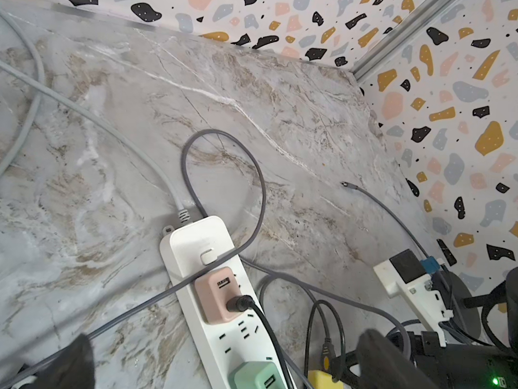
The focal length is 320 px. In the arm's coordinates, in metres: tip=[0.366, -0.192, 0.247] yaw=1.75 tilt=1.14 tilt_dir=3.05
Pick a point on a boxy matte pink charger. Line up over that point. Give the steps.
Boxy matte pink charger: at (217, 296)
Spot straight below the gripper: (77, 384)
Offset right in the picture ≈ 0.086 m
Offset up in the picture ≈ 0.060 m
Picture right, in the arm's axes = (cos(yaw), sin(yaw)) = (cos(1.75), sin(1.75)) = (-0.178, 0.984)
Picture up, in the arm's axes = (-sin(yaw), cos(yaw)) = (-0.984, -0.178)
Move = offset right × picture right + offset up × picture up = 0.086 × (-0.178, 0.984) + 0.060 × (-0.984, -0.178) = (-0.074, 0.074) m
Goal = tip + move = (0.366, -0.192) + (-0.074, 0.074) = (0.292, -0.118) m
Length of the move = √((-0.074)² + 0.074²) = 0.105 m
Already lined up (within 0.02 m)? 0.105 ≥ 0.02, so no
